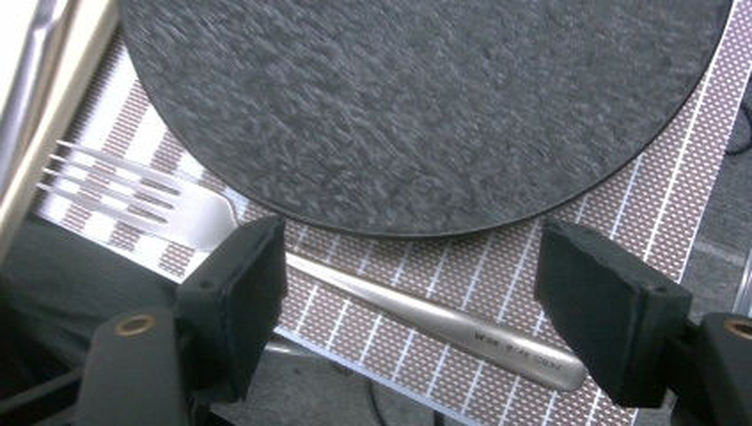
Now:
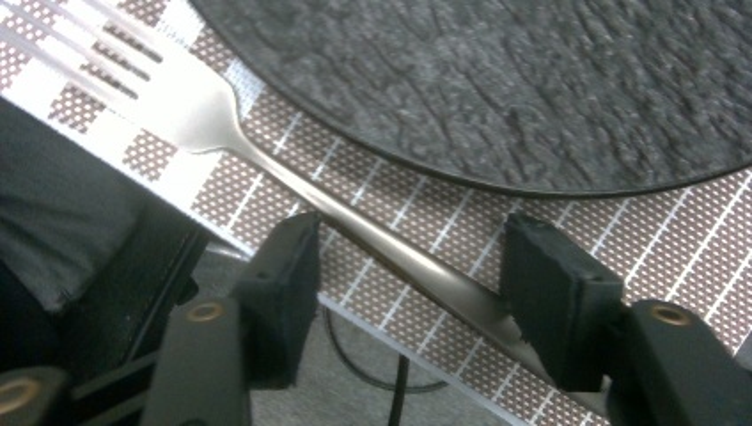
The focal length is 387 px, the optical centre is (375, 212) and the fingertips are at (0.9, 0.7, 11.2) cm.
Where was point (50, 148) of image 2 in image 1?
[108, 269]
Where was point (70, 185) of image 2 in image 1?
[122, 297]
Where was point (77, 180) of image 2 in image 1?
[127, 292]
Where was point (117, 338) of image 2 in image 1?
out of view
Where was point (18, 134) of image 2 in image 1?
[84, 262]
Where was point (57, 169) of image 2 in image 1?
[113, 286]
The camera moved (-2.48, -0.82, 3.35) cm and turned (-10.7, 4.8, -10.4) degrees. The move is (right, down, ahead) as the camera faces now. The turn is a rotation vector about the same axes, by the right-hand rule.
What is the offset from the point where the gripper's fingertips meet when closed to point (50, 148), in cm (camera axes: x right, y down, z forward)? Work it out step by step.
Match in image 1: (108, 269)
Lens distortion: small
Corrected for the turn = (108, 269) rotated by (10.7, -4.8, 10.4) degrees = (57, 143)
Shift in x = 57 - 50 = 7 px, too small to triangulate
Estimated depth: about 20.1 cm
Right of the camera: about -17.1 cm
Down from the camera: about -3.4 cm
From the fingertips = (right, down, depth) - fingertips = (-17.1, -3.4, 20.1) - (0.9, 0.7, 11.2) = (-18.0, -4.1, 8.9) cm
Between the fingers? no
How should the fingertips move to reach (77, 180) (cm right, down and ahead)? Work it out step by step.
Match in image 1: (127, 292)
Lens distortion: small, but there's too little parallax to triangulate reliably
Estimated depth: about 21.0 cm
Right of the camera: about -16.4 cm
Down from the camera: about -1.8 cm
From the fingertips = (right, down, depth) - fingertips = (-16.4, -1.8, 21.0) - (0.9, 0.7, 11.2) = (-17.3, -2.5, 9.8) cm
Between the fingers? no
